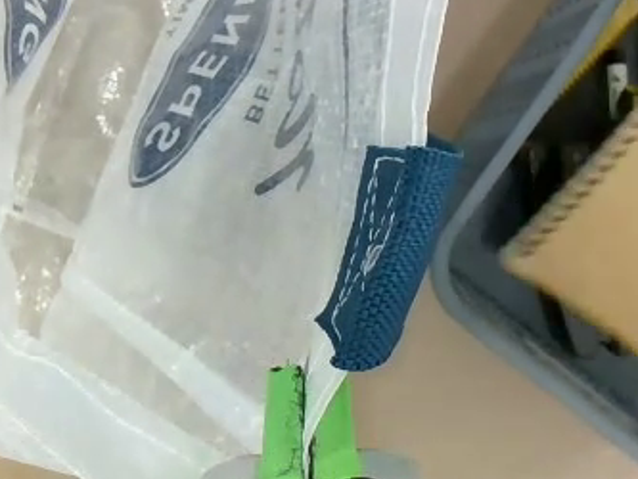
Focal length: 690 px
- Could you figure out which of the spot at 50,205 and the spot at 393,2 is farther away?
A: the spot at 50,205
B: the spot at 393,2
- A: the spot at 50,205
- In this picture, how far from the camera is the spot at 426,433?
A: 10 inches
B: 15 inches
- B: 15 inches
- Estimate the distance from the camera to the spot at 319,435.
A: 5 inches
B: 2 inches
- A: 5 inches
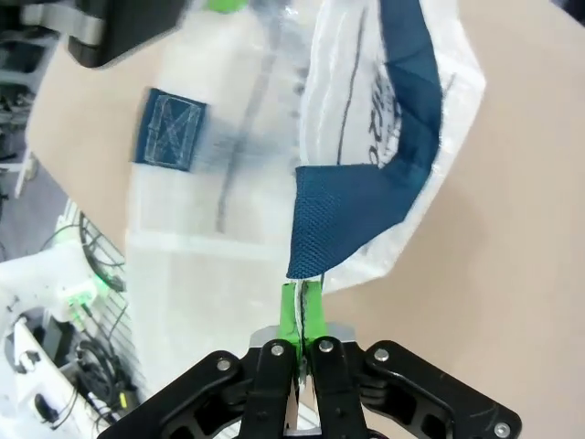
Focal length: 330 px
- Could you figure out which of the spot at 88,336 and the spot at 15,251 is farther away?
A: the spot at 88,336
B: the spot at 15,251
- B: the spot at 15,251
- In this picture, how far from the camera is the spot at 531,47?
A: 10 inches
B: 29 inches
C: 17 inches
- A: 10 inches
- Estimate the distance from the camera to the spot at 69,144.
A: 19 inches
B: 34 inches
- A: 19 inches
